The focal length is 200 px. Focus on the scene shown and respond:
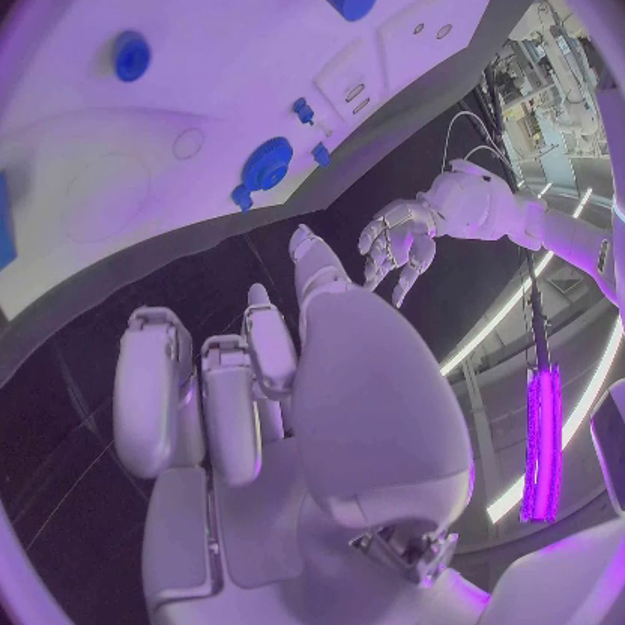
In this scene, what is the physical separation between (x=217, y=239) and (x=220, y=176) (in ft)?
0.45

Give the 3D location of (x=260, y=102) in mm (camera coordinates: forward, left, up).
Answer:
(120, 40, 128)

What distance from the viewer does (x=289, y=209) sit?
441 mm

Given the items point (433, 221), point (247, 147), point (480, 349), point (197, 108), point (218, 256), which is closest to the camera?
point (197, 108)

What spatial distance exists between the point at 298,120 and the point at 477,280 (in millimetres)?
1339

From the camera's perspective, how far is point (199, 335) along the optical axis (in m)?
0.70

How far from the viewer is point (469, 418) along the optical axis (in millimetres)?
1975

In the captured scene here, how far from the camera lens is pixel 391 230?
0.27 m

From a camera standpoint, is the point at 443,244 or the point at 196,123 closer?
the point at 196,123

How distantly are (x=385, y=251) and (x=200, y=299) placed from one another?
2.400ft

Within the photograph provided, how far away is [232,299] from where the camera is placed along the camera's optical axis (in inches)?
33.87

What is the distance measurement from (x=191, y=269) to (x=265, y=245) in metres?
0.39

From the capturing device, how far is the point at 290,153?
0.637ft

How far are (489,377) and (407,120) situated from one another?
2.98 meters

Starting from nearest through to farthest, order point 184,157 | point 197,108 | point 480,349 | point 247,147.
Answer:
point 197,108 < point 184,157 < point 247,147 < point 480,349

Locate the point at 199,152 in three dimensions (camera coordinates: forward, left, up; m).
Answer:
(0.121, 0.086, 0.097)

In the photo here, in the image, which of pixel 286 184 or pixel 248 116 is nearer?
pixel 248 116

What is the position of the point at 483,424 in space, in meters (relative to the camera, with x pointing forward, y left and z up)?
(1.600, -1.851, -0.976)

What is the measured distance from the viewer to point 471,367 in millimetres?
2176

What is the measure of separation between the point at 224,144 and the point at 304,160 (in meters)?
0.16

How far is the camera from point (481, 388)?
2.08 metres

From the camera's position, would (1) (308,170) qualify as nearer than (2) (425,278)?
Yes

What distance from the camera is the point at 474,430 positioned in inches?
73.26
